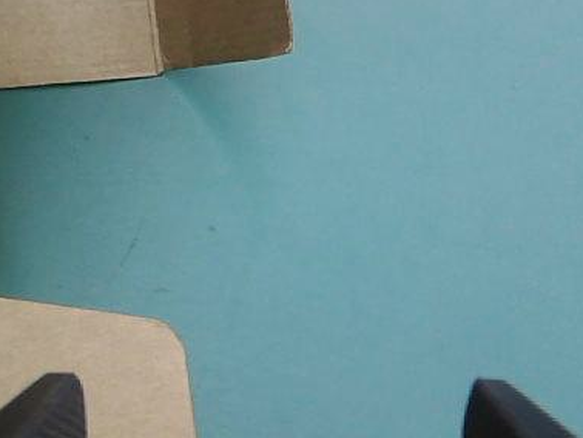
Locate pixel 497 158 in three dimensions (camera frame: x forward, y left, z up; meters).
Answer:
(0.395, -0.105, 0.031)

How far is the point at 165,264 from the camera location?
34.5cm

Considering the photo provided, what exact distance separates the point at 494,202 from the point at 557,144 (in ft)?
0.172

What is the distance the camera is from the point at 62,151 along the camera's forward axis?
36.1cm

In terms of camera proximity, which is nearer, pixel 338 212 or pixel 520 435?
pixel 520 435

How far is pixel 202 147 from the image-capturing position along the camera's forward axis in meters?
0.374

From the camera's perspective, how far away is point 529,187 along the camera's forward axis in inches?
15.40

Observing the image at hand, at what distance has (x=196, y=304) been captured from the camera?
1.115 feet

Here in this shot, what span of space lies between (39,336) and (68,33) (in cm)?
16.0

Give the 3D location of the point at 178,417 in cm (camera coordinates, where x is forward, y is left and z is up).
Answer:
(31.7, 4.7, -8.3)

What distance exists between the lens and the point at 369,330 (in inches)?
13.68

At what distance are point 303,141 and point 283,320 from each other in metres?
0.094

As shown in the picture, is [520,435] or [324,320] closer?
[520,435]

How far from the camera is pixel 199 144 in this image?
14.73 inches

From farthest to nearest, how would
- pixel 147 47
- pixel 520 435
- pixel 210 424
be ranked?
pixel 147 47 → pixel 210 424 → pixel 520 435

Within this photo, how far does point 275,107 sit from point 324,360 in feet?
0.434

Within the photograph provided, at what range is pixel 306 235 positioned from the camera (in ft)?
1.187

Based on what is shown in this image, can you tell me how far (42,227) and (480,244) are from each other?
0.207 m

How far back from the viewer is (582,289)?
14.65 inches

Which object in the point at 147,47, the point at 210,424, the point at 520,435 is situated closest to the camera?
the point at 520,435

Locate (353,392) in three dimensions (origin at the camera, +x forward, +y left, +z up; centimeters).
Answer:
(33.4, -2.7, -7.6)

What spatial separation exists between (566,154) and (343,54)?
127mm
